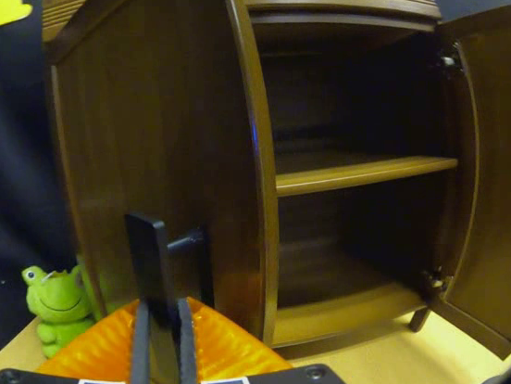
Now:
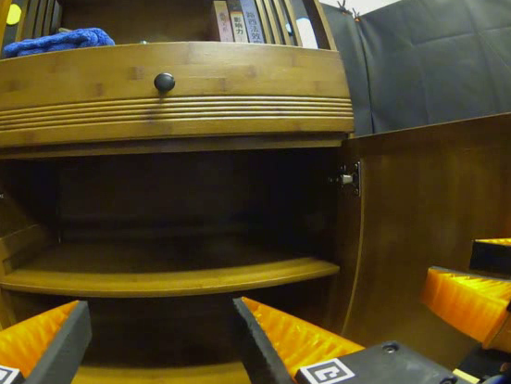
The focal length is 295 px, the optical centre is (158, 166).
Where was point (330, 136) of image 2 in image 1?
[423, 20]
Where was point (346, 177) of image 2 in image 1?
[447, 60]
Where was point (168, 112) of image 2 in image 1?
out of view
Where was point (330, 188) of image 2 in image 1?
[430, 76]
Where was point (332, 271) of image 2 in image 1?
[452, 163]
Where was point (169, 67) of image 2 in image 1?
out of view
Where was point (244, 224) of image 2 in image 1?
[335, 143]
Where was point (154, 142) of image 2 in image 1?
[259, 12]
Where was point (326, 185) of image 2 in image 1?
[426, 73]
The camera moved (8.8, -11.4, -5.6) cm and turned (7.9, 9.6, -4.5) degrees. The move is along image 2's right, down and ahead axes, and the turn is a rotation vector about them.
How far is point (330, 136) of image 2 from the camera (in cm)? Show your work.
Same point in image 1: (423, 20)
Lens distortion: too large to triangulate
Depth by eye: about 38.0 cm
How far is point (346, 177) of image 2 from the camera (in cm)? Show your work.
Same point in image 1: (447, 60)
Lens distortion: too large to triangulate
Depth by eye: about 36.4 cm
